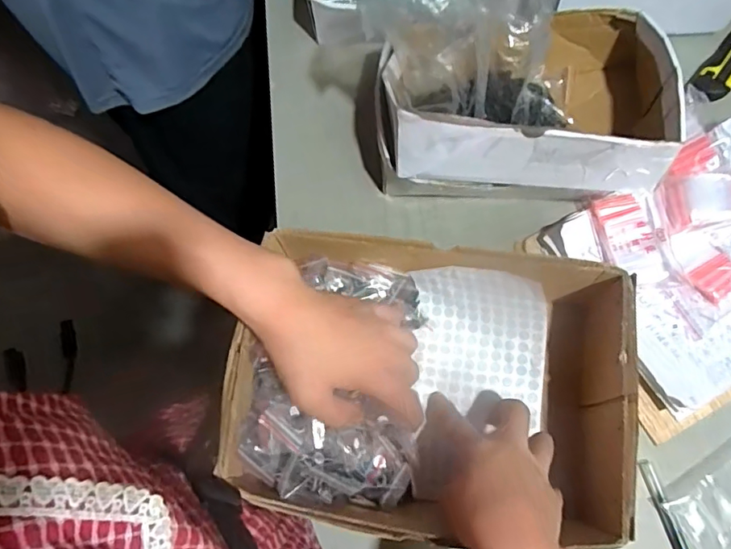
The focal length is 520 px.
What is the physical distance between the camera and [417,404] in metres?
0.423

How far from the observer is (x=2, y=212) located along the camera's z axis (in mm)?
346

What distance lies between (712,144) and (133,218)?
0.516m

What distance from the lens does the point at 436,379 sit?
47.1 cm

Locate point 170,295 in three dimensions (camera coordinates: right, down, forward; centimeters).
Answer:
(-49.0, 5.5, 134.3)

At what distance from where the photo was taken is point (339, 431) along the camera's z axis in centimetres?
40.2

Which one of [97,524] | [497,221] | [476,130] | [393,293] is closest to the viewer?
[97,524]

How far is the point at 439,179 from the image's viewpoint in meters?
0.474

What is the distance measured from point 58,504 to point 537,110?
448 mm

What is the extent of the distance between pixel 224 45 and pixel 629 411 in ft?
2.101

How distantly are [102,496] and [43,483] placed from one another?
26 mm

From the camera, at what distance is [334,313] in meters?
0.385

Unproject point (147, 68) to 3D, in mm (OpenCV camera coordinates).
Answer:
(-259, -245, 647)

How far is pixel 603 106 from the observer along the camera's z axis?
1.642 ft

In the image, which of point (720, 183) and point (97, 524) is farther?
point (720, 183)

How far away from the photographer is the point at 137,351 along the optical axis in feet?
4.344

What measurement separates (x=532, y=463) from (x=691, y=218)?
29.7cm

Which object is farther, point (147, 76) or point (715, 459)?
point (147, 76)

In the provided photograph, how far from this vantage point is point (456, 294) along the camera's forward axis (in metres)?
0.466

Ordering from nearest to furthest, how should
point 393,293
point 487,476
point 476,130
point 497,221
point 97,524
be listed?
point 97,524
point 487,476
point 476,130
point 393,293
point 497,221

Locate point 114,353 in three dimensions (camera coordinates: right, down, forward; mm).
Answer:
(-615, 196, 1311)

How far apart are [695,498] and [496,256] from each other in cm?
26.7
